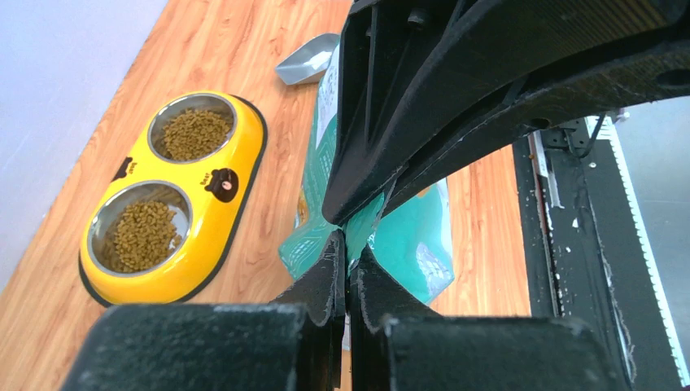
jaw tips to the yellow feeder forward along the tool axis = 10.0 inches
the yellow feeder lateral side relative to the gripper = left
